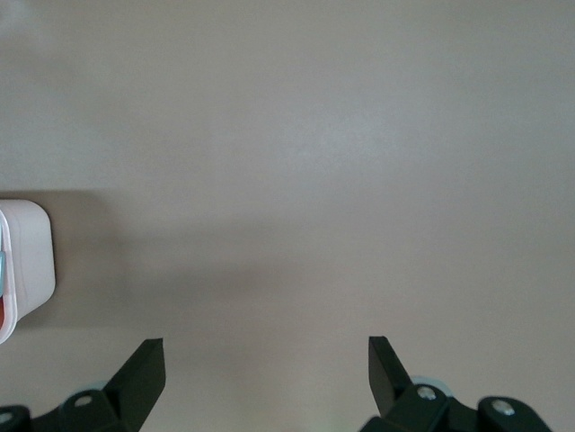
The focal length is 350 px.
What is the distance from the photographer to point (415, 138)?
618 millimetres

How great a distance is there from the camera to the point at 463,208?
634 millimetres

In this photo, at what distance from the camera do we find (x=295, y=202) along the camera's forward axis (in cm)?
63.2

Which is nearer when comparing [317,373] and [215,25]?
[215,25]

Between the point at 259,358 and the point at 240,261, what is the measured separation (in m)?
0.20

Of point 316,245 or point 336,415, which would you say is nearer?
point 316,245

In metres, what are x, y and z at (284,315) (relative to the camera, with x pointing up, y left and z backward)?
(-0.185, 0.010, -0.658)

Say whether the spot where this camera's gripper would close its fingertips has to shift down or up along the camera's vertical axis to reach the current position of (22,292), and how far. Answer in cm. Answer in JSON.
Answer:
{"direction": "down", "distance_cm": 5.5}

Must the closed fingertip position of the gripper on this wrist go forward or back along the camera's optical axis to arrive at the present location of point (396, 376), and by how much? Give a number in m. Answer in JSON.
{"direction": "back", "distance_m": 0.047}

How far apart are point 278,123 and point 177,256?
0.31 m

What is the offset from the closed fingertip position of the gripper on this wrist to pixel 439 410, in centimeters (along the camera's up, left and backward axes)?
(0.5, -5.3, 6.6)

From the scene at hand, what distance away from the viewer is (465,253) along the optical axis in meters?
0.64

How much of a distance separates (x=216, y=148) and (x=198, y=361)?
15.96 inches

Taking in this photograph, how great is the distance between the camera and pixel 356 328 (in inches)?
26.05

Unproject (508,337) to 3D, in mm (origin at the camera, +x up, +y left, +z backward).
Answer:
(-232, -423, -665)

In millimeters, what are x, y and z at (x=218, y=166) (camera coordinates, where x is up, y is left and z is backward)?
(92, 127, -624)

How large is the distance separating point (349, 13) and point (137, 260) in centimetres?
57.9

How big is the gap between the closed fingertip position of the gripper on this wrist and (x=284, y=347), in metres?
0.54

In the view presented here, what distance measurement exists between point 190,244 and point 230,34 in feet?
1.23

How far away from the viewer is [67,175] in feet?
2.05

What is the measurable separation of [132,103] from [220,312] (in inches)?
16.21

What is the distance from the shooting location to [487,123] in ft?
2.02

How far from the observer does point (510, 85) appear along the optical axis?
60.7cm

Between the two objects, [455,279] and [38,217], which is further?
[455,279]

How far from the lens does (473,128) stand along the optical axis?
2.021ft
